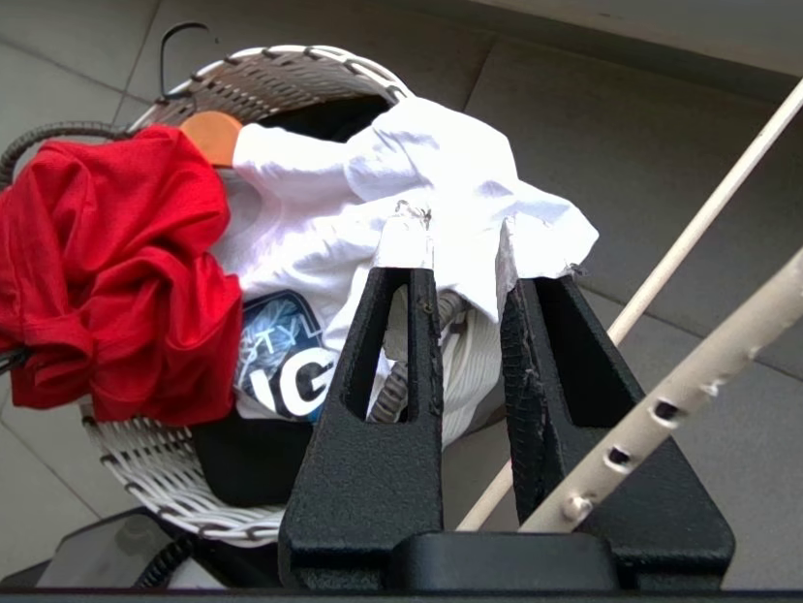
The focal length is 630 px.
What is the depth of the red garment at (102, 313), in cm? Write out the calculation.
Physical size ≈ 18.8 cm
Edges: (78, 144), (118, 419)
Size in the image = √((118 - 78)² + (419 - 144)²) = 278 px
Depth = focal length · physical size / size in the image = 630 · 18.8 / 278 = 42.6 cm
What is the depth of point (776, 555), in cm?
54.3
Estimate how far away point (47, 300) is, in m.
0.40
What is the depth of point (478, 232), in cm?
32.9
